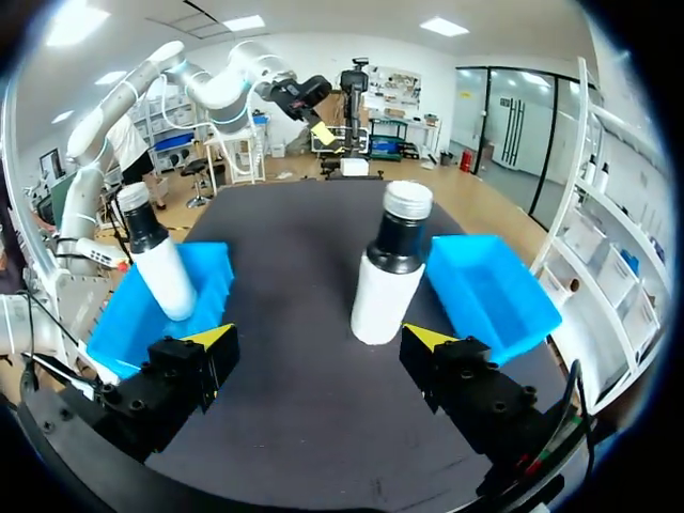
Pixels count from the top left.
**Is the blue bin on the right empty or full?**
Empty

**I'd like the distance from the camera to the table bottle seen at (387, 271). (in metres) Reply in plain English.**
In camera coordinates, the table bottle seen at (387, 271) has a depth of 0.20 m.

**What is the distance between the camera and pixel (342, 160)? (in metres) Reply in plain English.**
The distance between the lens and pixel (342, 160) is 2.50 m.

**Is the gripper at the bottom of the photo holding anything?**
No, its jaws are open and don't appear to be holding anything.

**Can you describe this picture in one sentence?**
A dark table in a bright workshop holds two blue bins and white-and-black bottles, with gripper jaws in the foreground and a white robot arm behind.

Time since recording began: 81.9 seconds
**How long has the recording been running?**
The recording has been running for 81.9 seconds.

